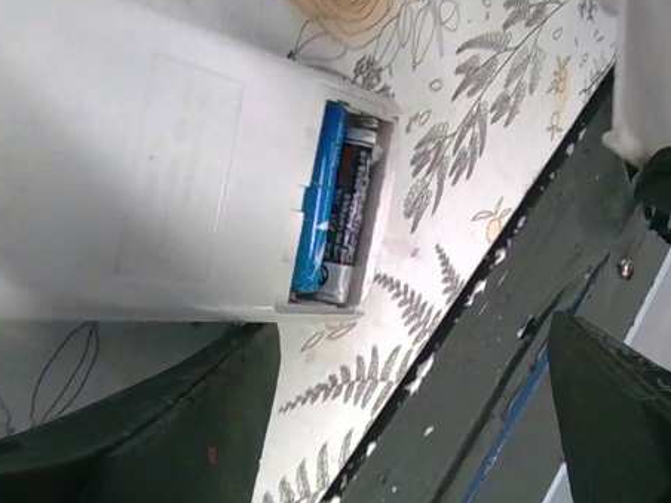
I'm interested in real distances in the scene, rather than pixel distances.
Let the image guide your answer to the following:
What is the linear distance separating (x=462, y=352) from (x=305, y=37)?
11.8cm

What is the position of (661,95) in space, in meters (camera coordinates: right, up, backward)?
(0.059, 0.028, -0.108)

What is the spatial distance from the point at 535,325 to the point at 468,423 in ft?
0.167

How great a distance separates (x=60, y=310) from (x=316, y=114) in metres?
0.063

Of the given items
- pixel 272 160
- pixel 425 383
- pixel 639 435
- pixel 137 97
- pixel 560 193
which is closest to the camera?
pixel 639 435

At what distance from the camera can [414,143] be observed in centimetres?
18.1

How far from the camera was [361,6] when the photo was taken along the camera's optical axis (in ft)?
0.520

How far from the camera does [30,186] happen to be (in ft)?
0.329

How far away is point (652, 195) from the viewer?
10.8 centimetres

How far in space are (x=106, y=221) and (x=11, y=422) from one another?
43 millimetres

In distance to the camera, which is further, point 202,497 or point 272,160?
point 272,160

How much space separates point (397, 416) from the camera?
0.197 metres

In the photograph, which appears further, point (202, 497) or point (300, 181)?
point (300, 181)

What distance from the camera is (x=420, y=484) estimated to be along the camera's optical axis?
21.1cm

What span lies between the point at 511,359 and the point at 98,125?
17.9 cm

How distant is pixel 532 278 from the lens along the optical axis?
0.237 m

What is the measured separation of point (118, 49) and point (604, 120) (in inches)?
8.28

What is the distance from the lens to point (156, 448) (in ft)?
0.277

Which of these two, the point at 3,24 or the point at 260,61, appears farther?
the point at 260,61

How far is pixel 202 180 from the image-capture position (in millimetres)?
119

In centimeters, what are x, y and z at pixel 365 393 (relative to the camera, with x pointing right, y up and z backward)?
(0.9, -4.1, -18.5)

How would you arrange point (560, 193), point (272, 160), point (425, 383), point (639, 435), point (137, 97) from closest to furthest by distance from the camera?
point (639, 435), point (137, 97), point (272, 160), point (425, 383), point (560, 193)

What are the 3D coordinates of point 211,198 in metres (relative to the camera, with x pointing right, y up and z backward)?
(-0.022, 0.010, -0.121)
